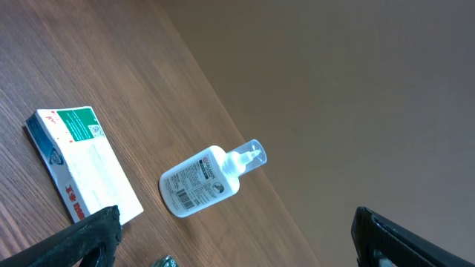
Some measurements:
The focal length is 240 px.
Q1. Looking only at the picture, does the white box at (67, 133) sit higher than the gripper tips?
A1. yes

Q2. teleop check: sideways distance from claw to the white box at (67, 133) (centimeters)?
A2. left by 15.0

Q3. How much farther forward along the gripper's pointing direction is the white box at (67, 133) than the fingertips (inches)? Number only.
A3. 4.6

